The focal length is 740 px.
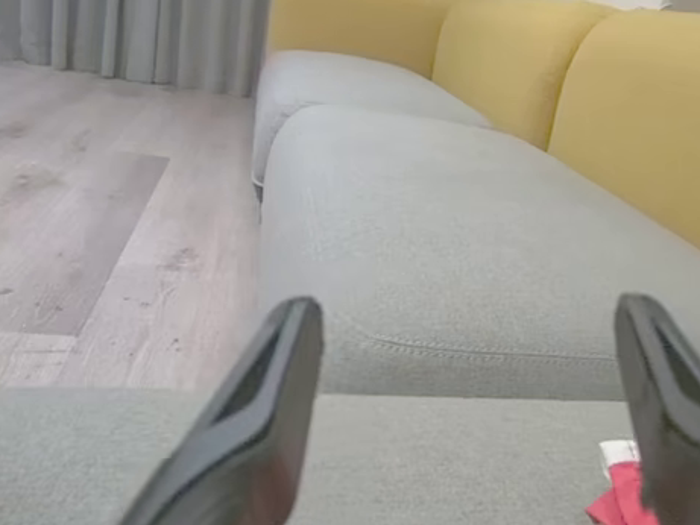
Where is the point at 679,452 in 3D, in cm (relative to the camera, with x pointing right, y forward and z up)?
(3.6, 7.6, -2.1)

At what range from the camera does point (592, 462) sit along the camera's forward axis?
0.373m

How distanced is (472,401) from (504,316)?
8.10 inches

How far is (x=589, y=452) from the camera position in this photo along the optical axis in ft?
1.259

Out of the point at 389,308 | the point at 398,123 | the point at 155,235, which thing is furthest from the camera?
the point at 155,235

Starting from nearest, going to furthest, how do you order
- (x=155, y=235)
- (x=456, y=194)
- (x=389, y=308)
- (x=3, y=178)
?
(x=389, y=308) < (x=456, y=194) < (x=155, y=235) < (x=3, y=178)

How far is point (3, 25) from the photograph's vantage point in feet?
11.001

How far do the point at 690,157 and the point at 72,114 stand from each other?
7.069ft

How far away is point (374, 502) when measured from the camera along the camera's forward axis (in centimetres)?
32.0

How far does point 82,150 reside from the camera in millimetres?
2221

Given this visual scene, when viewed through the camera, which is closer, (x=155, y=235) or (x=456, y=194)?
(x=456, y=194)

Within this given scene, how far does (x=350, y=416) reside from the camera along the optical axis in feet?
1.313

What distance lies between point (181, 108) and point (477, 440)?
2803mm

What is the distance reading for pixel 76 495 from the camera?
31.1 centimetres

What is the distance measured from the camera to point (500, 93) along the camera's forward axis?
1.911m

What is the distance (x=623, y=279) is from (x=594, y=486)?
1.340ft

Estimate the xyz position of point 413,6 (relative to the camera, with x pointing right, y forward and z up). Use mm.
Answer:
(232, 2646, 913)

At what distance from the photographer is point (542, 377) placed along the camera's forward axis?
601 mm

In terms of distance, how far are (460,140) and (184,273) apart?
0.594 meters

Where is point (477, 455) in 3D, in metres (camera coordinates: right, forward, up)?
(0.064, 0.368, -0.097)

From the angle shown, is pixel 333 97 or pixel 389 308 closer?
pixel 389 308

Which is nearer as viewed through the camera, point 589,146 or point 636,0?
point 589,146

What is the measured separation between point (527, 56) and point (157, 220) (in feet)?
3.106
